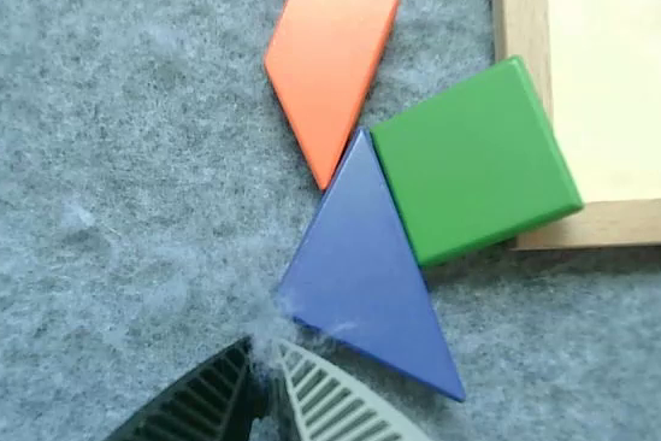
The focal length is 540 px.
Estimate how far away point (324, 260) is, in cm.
12.1
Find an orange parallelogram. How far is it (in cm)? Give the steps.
Pixel: (330, 62)
Edge pixels: (268, 49), (369, 88)
Size in the image = sqrt((369 - 268)^2 + (88 - 49)^2) = 108 px
Real size: about 2.5 cm
Distance from the camera = focal length * real size / size in the image = 540 * 2.5 / 108 = 12.5 cm
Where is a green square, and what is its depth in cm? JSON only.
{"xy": [473, 158], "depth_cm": 11.4}
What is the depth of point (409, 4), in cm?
13.4
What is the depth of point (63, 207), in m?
0.138
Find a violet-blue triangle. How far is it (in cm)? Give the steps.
Pixel: (372, 278)
Edge pixels: (284, 312), (416, 262)
Size in the image = sqrt((416 - 284)^2 + (312 - 262)^2) = 141 px
Real size: about 3.1 cm
Distance from the camera = focal length * real size / size in the image = 540 * 3.1 / 141 = 11.9 cm
